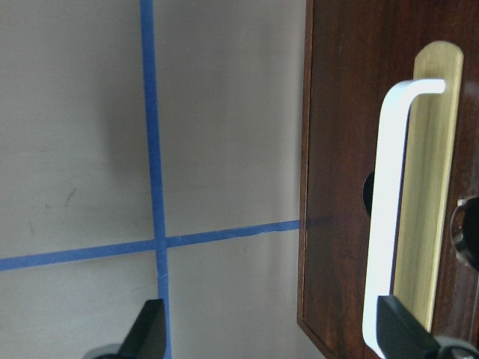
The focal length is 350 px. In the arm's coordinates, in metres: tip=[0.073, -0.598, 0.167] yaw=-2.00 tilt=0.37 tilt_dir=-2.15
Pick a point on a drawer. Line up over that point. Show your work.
Drawer: at (337, 149)
Going straight down, the gripper lands at: (188, 214)
Offset right in the image ~ 0.117 m
Offset up in the image ~ 0.059 m
Image right, in the arm's axes = (cos(yaw), sin(yaw)) = (cos(-2.00), sin(-2.00)) = (-0.416, -0.909)
Image up, in the arm's axes = (-sin(yaw), cos(yaw)) = (0.909, -0.416)
Move = offset right * image right + offset up * image up = 0.117 * (-0.416, -0.909) + 0.059 * (0.909, -0.416) = (0.005, -0.131) m
Target = tip + move = (0.073, -0.598) + (0.005, -0.131) = (0.078, -0.729) m
Distance to move = sqrt(0.005**2 + (-0.131)**2) = 0.131 m
Lined up before moving (within 0.02 m)? 0.131 >= 0.02, so no
